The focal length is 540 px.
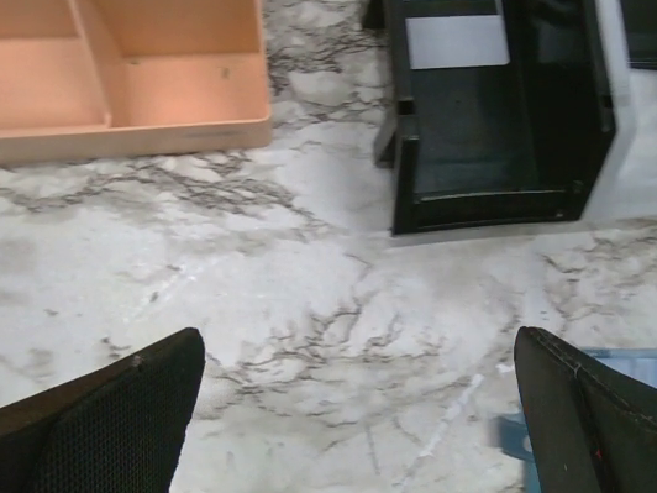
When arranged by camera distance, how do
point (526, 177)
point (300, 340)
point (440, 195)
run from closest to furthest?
1. point (440, 195)
2. point (300, 340)
3. point (526, 177)

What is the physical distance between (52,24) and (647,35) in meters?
0.38

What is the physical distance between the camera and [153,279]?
1.058ft

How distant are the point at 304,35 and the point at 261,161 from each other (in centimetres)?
8.8

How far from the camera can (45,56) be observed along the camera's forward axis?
1.018 feet

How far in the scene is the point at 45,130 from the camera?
0.954ft

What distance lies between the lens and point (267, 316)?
0.32 meters

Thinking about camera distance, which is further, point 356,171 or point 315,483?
point 356,171

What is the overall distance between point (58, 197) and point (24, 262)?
0.04 metres

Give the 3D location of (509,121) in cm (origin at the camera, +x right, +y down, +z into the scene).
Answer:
(12.2, -8.4, 35.2)

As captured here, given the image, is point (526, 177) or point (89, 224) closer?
point (89, 224)

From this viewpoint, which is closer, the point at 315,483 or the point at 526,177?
the point at 315,483

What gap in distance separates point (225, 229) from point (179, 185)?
3.7cm

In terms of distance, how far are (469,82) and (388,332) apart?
0.17 m

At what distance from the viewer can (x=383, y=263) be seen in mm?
334

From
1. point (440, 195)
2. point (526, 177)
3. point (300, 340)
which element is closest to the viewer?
point (440, 195)

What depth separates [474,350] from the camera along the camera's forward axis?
0.33 metres

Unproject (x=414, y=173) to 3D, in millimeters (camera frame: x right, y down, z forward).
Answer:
(45, -38, 279)

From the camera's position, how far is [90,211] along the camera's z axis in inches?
12.81

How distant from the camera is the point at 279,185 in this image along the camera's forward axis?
336 mm

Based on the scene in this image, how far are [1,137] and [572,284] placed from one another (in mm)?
339

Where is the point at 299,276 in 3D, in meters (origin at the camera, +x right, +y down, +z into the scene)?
(-0.017, 0.018, 0.329)

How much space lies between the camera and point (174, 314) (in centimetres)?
32.0
